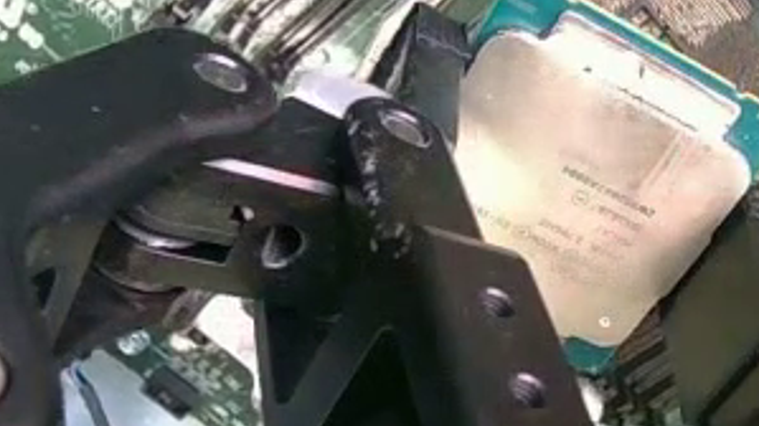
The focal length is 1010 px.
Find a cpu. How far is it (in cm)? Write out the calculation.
Location: (610, 193)
Endpoints: (469, 67), (699, 255)
Apparent span = √((699 − 469)² + (255 − 67)²) = 297 px
Physical span ≈ 4.4 cm
Depth = focal length × physical span ÷ apparent span = 1010 × 4.4 ÷ 297 = 15.0 cm
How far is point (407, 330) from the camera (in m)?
0.087
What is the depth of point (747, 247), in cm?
14.1
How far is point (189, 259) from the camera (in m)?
0.104
